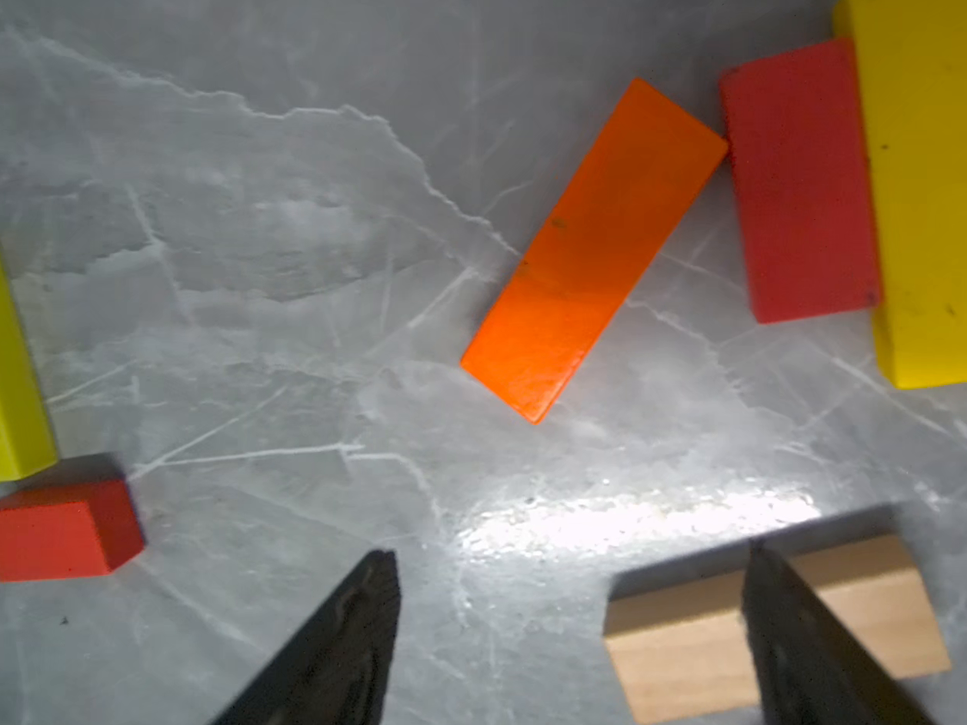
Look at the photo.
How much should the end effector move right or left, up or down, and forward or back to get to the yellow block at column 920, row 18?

right: 0.082 metres, up: 0.086 metres and forward: 0.067 metres

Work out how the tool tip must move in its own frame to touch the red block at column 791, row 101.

right: 0.057 metres, up: 0.070 metres and forward: 0.067 metres

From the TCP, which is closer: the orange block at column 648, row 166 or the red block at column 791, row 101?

the orange block

